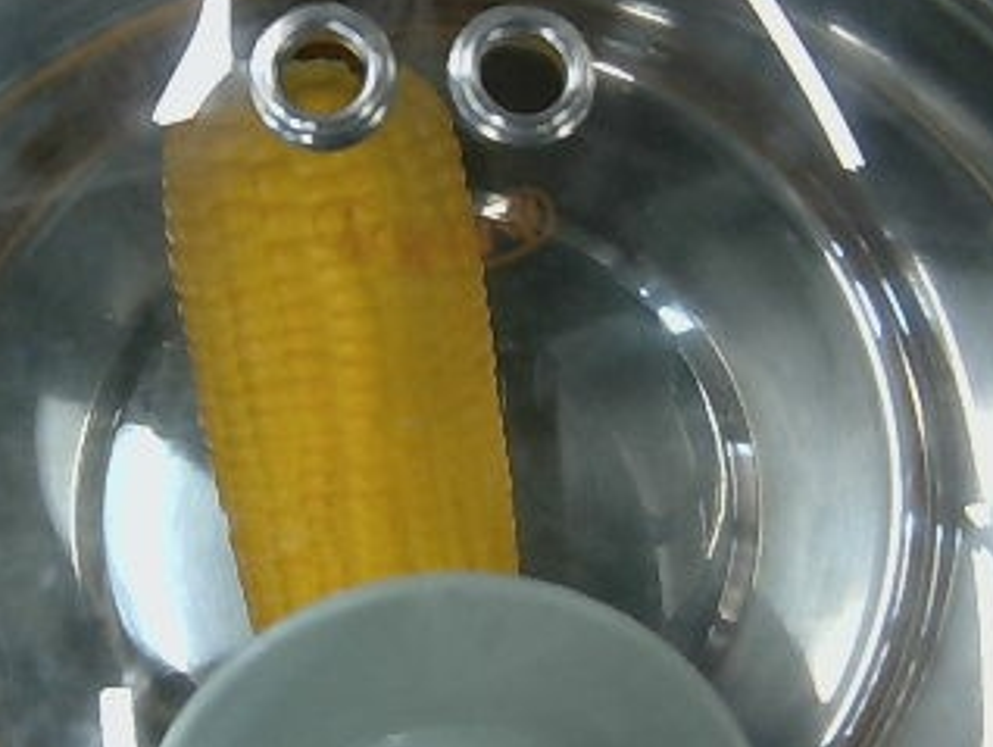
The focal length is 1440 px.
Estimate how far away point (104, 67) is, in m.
0.20
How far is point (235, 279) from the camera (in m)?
0.23
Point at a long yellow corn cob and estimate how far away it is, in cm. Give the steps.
Position in the image: (326, 270)
Edges: (195, 369), (486, 312)
Size in pixels = √((486 - 195)² + (369 - 312)²) = 297 px
Physical size ≈ 4.9 cm
Depth = focal length · physical size / size in pixels = 1440 · 4.9 / 297 = 23.8 cm
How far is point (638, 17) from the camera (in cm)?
20.4
